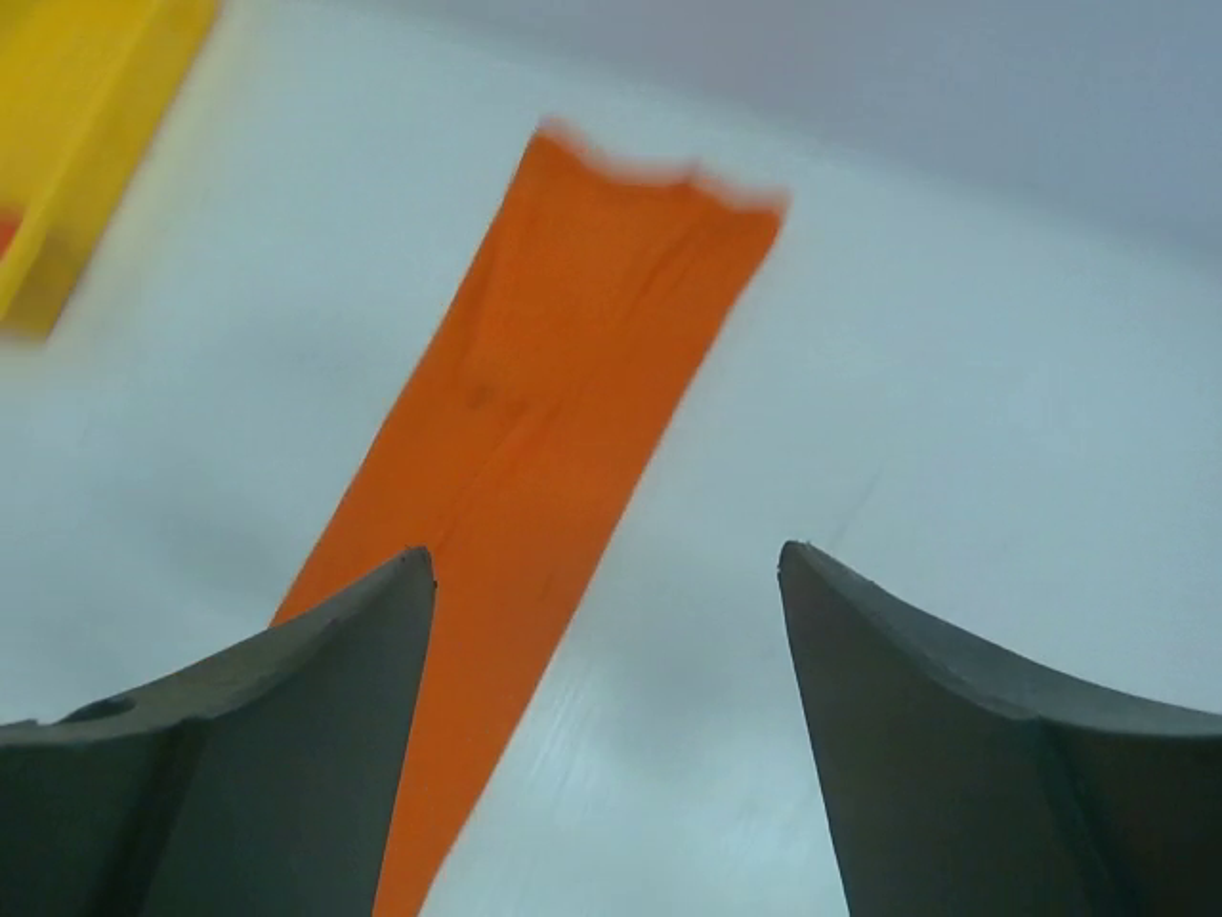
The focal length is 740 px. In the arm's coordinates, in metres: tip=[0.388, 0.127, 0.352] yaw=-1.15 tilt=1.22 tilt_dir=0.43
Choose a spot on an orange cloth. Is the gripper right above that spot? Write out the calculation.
Orange cloth: pixel (510, 449)
Going straight down, the gripper lands at: (613, 656)
Error right in the image ≈ -0.072 m
Error up in the image ≈ 0.142 m
Image right, in the arm's axes = (cos(yaw), sin(yaw)) = (cos(-1.15), sin(-1.15)) = (0.408, -0.913)
Image up, in the arm's axes = (-sin(yaw), cos(yaw)) = (0.913, 0.408)
Move = error right · image right + error up · image up = -0.072 · (0.408, -0.913) + 0.142 · (0.913, 0.408) = (0.100, 0.124) m
Target = tip + move = (0.388, 0.127) + (0.100, 0.124) = (0.488, 0.251) m
Length of the move = √(0.100² + 0.124²) = 0.159 m
Lined up (within 0.02 m)? 0.159 ≥ 0.02, so no
